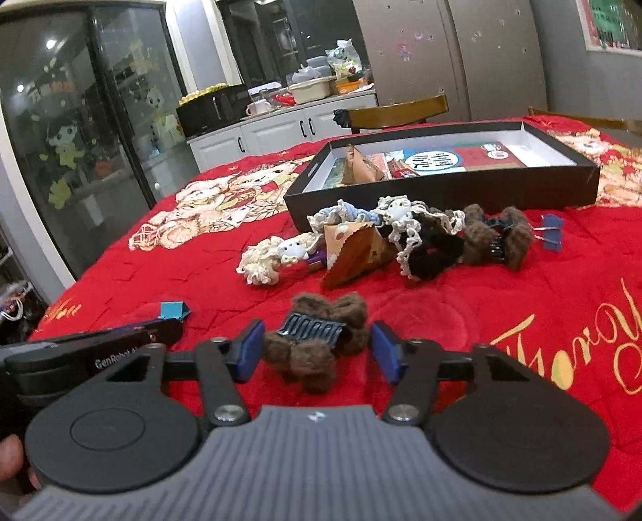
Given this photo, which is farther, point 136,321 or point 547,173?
point 136,321

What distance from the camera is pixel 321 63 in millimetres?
1792

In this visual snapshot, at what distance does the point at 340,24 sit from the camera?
1697 millimetres

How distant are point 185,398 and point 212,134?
2.116 meters

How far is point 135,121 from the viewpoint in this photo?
161.7 cm

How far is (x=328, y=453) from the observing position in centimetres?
4.5

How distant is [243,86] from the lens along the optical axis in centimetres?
194.7

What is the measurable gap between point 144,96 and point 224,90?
2.023 feet

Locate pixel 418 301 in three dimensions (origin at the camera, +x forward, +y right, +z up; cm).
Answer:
(17.9, 6.3, -2.9)

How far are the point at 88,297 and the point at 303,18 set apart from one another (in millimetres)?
2327

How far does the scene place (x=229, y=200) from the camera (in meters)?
0.460

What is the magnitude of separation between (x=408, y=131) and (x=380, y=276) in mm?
305

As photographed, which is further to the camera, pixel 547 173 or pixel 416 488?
pixel 547 173

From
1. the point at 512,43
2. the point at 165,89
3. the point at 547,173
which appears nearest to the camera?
the point at 547,173

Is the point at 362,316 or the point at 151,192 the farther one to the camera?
the point at 151,192

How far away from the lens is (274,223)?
342 mm

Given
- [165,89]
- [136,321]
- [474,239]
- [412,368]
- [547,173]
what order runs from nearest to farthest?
[412,368] → [474,239] → [547,173] → [136,321] → [165,89]

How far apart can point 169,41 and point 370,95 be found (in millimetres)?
1776

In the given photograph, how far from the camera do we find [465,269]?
19.2 cm

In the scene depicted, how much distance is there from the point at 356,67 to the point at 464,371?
2.045m

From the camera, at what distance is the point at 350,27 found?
168.9 cm

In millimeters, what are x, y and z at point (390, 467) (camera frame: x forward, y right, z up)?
(41, 12, -36)

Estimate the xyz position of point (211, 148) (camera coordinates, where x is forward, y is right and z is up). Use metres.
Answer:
(1.990, -0.774, 0.771)
